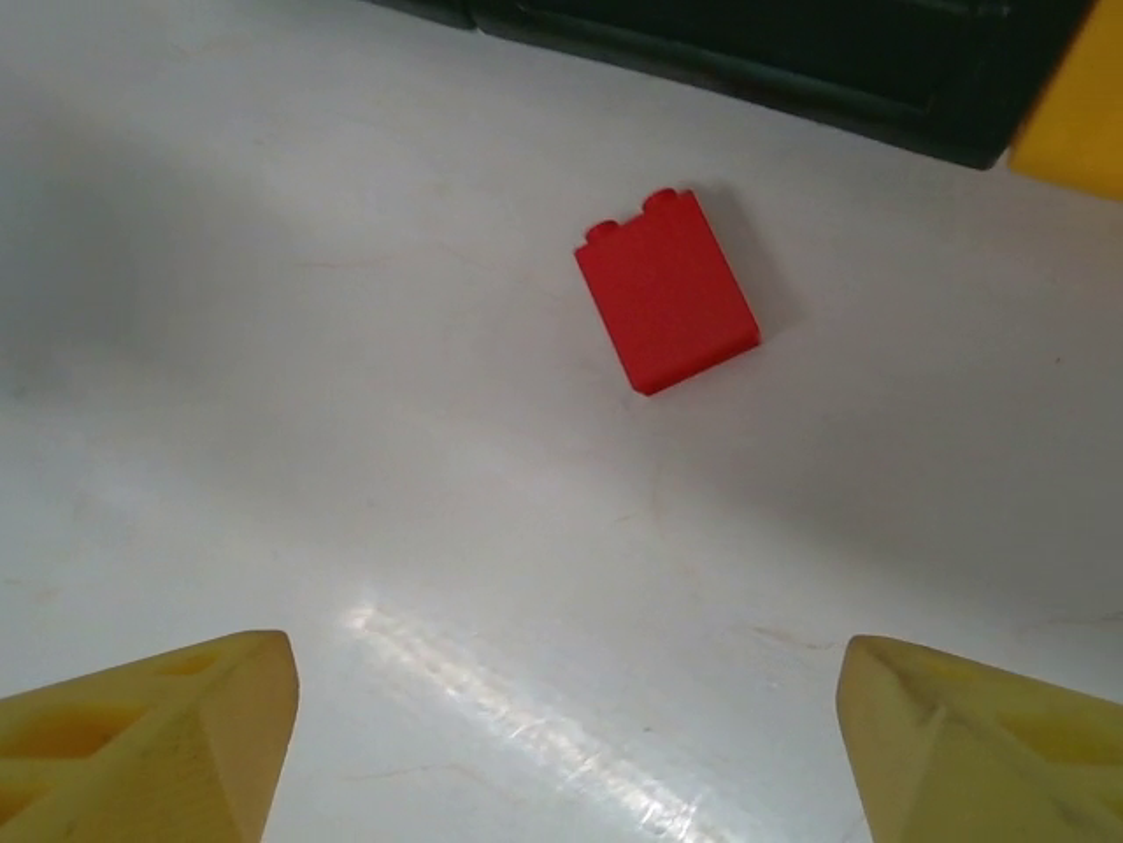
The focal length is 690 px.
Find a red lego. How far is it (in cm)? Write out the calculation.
Position in the image: (676, 315)
Endpoints: (631, 219), (701, 369)
Span in the image = √((701 − 631)² + (369 − 219)²) = 166 px
True span ≈ 3.9 cm
Depth = focal length × true span ÷ span in the image = 690 × 3.9 ÷ 166 = 16.2 cm
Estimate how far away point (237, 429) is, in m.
0.215
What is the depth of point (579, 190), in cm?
18.4
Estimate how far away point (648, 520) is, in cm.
17.2
